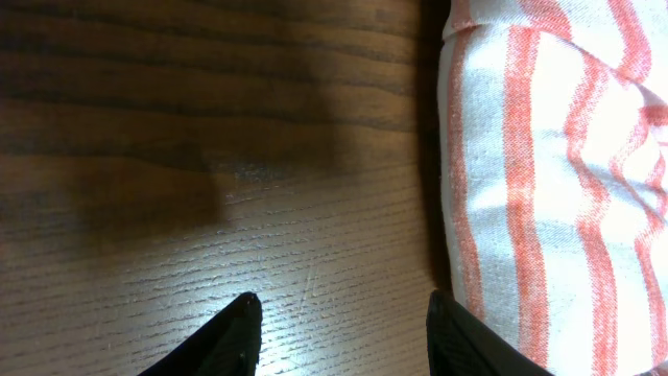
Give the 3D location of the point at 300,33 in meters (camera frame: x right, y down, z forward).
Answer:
(-0.013, -0.055, 0.120)

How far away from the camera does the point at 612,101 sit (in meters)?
0.14

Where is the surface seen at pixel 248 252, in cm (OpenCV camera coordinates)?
(-3.3, 2.4, 12.5)

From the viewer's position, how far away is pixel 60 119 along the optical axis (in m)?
0.10

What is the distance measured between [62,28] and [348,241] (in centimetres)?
11.6

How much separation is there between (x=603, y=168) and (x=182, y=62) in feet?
0.56

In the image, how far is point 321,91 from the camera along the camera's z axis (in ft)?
0.41

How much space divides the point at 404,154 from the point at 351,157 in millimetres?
25

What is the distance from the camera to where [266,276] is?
0.13 m

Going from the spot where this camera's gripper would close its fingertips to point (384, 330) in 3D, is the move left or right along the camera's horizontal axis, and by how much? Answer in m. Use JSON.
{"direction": "right", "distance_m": 0.023}

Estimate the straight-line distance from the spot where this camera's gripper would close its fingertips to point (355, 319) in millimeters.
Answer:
58

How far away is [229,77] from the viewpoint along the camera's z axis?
11.4 cm

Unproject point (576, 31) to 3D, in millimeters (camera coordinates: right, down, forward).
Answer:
(89, -58, 125)

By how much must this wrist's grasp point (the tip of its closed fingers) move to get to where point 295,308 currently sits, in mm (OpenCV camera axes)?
(-16, 15, 41)

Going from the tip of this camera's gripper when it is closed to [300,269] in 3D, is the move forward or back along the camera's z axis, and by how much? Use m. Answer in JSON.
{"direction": "forward", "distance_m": 0.039}

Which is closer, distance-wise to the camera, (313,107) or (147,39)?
(147,39)

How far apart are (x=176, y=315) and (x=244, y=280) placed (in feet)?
0.08

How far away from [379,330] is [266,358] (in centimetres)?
5.1

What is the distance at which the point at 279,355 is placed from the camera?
0.449 feet

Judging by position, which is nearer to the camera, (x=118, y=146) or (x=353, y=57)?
(x=118, y=146)

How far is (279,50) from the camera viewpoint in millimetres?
118

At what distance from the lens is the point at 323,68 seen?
125 mm

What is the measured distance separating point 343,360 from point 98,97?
137 millimetres

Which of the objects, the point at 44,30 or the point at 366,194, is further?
the point at 366,194

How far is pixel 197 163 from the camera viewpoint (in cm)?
11.4
